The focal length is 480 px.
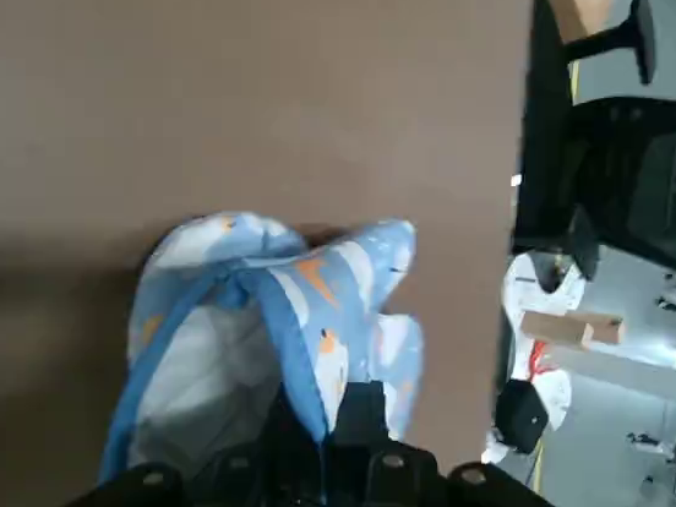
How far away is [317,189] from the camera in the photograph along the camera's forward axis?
0.995 feet

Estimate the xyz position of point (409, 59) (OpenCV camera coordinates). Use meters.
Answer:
(0.053, -0.144, 0.350)

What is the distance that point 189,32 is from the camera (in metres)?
0.240

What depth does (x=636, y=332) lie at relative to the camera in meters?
3.367

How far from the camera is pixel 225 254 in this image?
240 millimetres

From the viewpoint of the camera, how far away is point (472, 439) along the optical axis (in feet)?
1.518

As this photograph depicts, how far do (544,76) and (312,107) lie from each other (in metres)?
1.082

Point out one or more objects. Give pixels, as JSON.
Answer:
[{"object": "mitt", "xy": [230, 328]}]

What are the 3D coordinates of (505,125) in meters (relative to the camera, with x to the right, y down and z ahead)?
(0.161, -0.123, 0.449)

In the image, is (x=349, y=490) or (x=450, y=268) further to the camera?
(x=450, y=268)

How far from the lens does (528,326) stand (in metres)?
1.893

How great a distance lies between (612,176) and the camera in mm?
1180

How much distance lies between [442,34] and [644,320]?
3.915 metres

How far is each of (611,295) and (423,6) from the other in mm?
3052

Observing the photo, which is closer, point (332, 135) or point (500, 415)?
point (332, 135)

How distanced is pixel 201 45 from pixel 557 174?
122.2 cm

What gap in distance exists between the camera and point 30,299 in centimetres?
20.6

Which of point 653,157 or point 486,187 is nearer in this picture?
point 486,187
